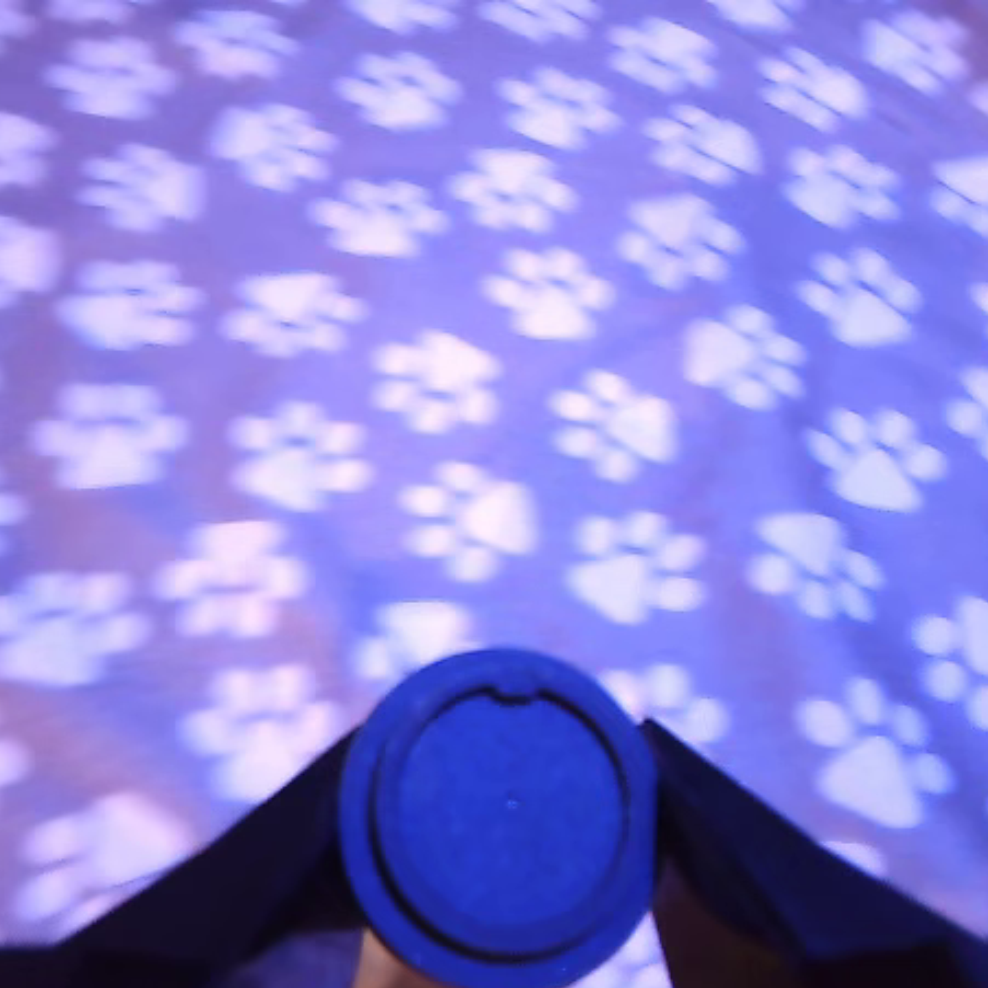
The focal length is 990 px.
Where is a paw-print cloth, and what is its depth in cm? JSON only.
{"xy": [239, 360], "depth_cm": 26.7}
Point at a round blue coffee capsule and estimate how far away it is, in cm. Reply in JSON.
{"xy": [496, 794], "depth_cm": 10.2}
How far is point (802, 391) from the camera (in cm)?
26.9
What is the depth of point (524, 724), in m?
0.10
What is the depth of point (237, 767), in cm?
22.0
